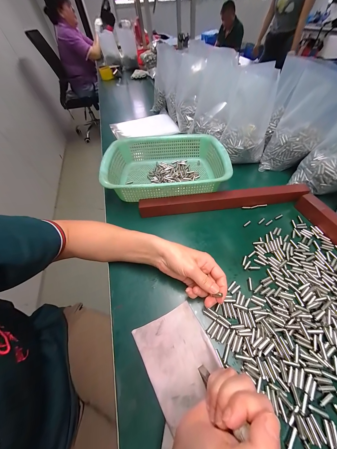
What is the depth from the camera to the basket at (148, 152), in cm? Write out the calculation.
Edge pixels: (99, 172), (231, 163)
Actual span across the view ≈ 35.6 cm
Apparent span = sqrt((231 - 99)^2 + (172 - 163)^2) = 132 px
Focal length ≈ 160 px
Depth = focal length * actual span / apparent span = 160 * 35.6 / 132 = 43.2 cm
